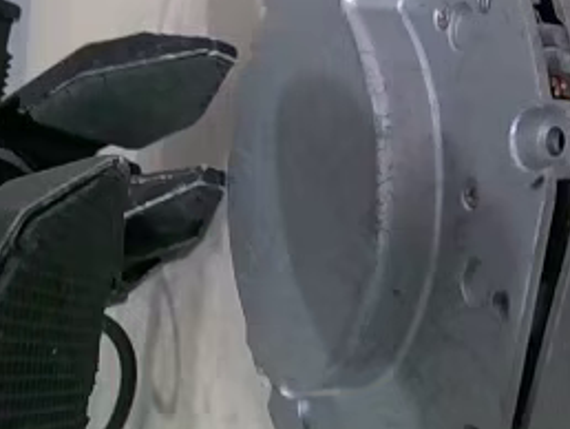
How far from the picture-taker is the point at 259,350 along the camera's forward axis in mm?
136

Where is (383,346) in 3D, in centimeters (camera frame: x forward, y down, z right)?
(10.3, 1.5, 1.2)

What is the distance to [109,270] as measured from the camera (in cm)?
9.9

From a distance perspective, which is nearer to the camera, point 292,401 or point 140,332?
point 292,401

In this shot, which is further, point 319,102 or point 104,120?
point 104,120

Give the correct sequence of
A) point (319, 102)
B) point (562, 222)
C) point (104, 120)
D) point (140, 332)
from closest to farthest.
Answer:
point (562, 222)
point (319, 102)
point (104, 120)
point (140, 332)

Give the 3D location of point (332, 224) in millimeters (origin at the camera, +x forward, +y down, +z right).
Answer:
(111, 1, 6)

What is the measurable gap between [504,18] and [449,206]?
0.021 meters

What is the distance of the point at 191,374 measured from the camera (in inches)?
10.00

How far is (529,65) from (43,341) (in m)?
0.051

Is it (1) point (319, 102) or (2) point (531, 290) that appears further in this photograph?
(1) point (319, 102)

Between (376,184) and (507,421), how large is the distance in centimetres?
2.9

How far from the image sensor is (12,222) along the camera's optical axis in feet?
0.259

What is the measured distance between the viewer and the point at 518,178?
0.273 ft

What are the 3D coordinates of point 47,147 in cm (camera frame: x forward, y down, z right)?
(21.3, -1.7, -5.7)

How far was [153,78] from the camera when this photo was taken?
0.205 meters

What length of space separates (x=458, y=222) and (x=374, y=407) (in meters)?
0.029

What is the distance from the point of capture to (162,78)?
20.5 centimetres

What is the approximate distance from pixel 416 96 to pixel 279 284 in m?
0.044

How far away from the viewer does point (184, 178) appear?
215mm

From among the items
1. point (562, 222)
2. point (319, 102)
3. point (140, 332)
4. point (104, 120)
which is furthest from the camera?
point (140, 332)

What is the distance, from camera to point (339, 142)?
108 millimetres

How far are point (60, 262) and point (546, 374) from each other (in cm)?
4.7
